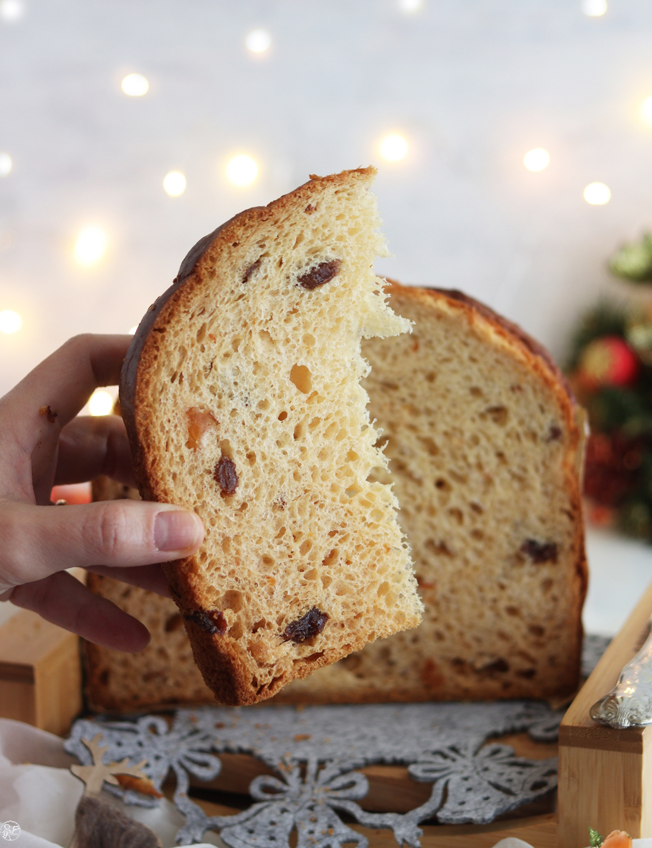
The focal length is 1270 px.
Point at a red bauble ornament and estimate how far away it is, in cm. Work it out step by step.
Location: (608, 363)
Opposite edges: (579, 366), (637, 360)
Apparent span = √((637 − 579)² + (366 − 360)²) = 58 px
Actual span ≈ 4.0 cm
Distance = focal length × actual span / apparent span = 1270 × 4.0 / 58 = 87.6 cm
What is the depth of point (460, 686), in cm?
56.3
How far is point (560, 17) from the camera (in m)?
0.832
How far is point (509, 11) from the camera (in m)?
0.828
